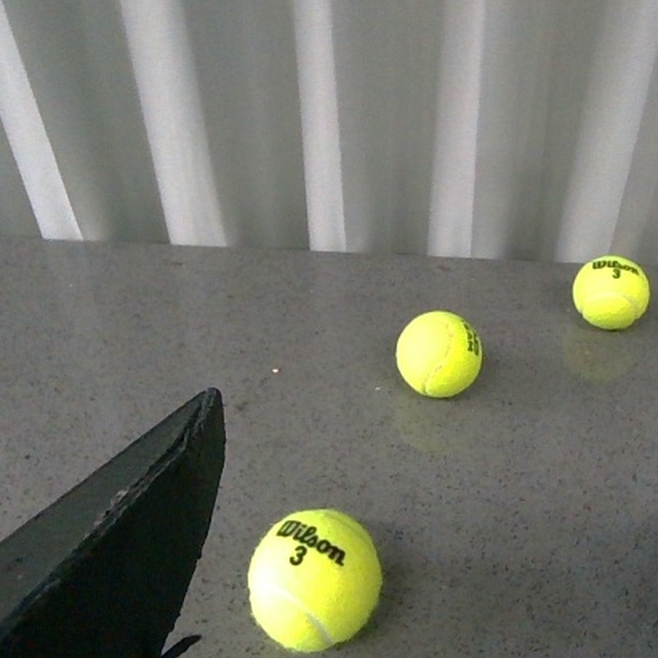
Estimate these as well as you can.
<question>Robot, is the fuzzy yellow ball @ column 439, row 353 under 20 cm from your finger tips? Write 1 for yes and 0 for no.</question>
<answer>0</answer>
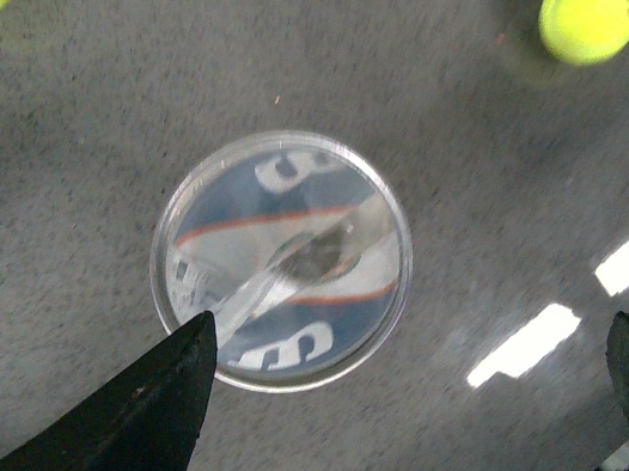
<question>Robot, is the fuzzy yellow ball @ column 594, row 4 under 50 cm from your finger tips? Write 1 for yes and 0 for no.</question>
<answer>1</answer>
